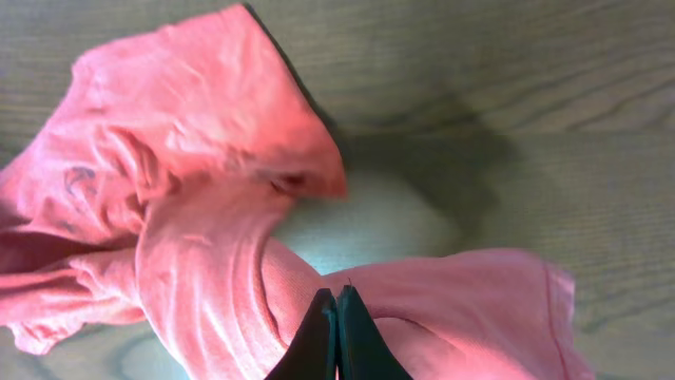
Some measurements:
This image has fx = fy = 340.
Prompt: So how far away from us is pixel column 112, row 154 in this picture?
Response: 33.9 centimeters

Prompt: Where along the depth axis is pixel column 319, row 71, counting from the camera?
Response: 33.9 centimeters

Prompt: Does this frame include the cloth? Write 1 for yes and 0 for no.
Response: 1

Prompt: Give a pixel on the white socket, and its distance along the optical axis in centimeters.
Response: white socket not found

